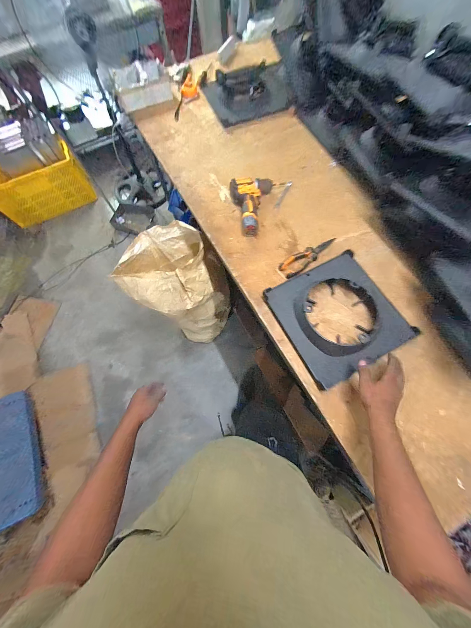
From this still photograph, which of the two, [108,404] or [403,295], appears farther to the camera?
[108,404]

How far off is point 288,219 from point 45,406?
5.534ft

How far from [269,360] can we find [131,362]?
850 millimetres

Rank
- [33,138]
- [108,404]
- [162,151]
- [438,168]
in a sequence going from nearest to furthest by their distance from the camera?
[438,168]
[162,151]
[108,404]
[33,138]

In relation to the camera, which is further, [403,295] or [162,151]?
[162,151]

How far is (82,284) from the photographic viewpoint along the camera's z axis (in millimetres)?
1645

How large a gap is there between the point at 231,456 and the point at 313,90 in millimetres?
1185

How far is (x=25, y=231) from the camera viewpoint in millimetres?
1657

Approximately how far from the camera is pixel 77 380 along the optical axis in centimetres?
143.9

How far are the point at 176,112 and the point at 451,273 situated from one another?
1.152 metres

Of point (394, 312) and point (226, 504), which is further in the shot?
point (394, 312)

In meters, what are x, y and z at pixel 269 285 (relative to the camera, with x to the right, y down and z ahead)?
(0.100, -0.084, 0.656)

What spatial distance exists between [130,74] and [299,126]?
0.757 m

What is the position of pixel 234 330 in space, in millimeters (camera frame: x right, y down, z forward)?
(-8, 102, 1393)

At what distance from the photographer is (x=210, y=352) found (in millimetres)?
1419

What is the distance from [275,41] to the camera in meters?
0.896

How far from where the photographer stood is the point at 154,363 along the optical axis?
1.385 m

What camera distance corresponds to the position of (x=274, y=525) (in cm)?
22.2

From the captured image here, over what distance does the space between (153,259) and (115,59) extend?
1168mm

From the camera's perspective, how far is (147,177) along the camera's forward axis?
5.784 feet

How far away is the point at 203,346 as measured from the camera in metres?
1.432

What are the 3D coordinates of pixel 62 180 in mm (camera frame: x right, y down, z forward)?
(-1331, -1030, 1727)

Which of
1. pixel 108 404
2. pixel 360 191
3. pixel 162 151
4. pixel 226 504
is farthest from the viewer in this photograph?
pixel 108 404
